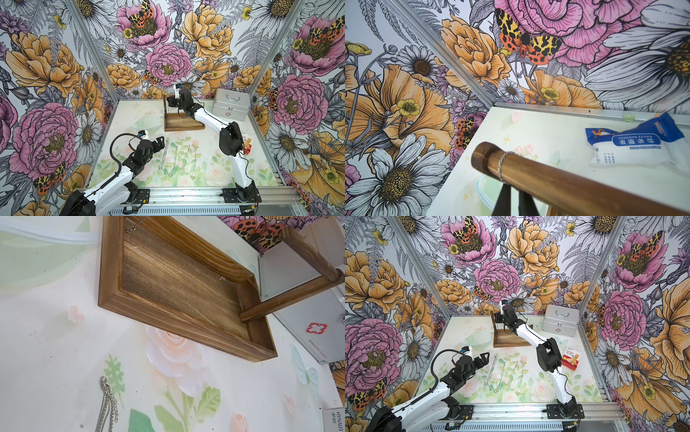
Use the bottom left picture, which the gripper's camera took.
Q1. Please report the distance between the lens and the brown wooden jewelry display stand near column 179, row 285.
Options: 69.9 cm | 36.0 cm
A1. 36.0 cm

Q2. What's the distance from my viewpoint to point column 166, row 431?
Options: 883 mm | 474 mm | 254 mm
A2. 254 mm

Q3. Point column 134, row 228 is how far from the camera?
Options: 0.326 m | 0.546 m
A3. 0.326 m

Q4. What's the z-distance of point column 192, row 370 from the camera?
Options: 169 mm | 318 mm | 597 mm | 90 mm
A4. 318 mm

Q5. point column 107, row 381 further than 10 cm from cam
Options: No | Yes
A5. Yes

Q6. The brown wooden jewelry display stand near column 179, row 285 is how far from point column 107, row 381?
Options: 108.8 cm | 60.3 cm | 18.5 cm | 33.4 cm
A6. 18.5 cm

